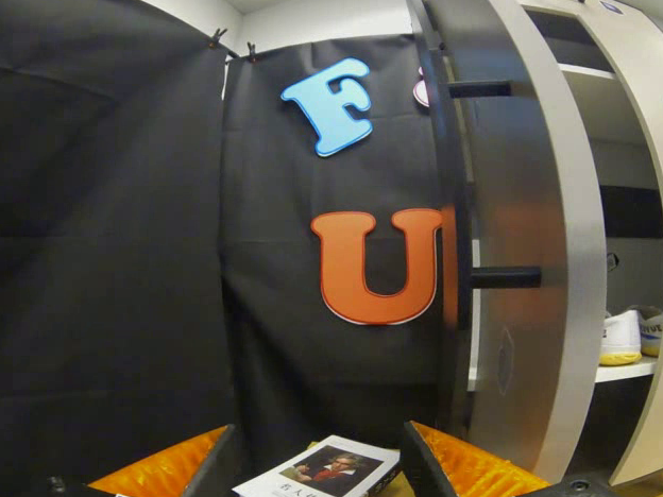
What's the z-distance of the spot at pixel [109, 140] from the camera? 22.5 inches
Which lies at a shorter distance from the camera: the spot at pixel [46, 324] or the spot at pixel [199, 88]? the spot at pixel [46, 324]
i need the depth for the spot at pixel [129, 112] 23.8 inches
Straight-line distance, the spot at pixel [199, 88] to the spot at pixel [616, 348]? 40.7 inches
Any idea how far the spot at pixel [129, 112] is from the spot at pixel [165, 176]? 8.0 inches
Which would the camera see as farther away: the spot at pixel [616, 348] or the spot at pixel [236, 297]? the spot at pixel [236, 297]
Tell me the distance from the viewpoint to the spot at pixel [165, 176]. 26.6 inches
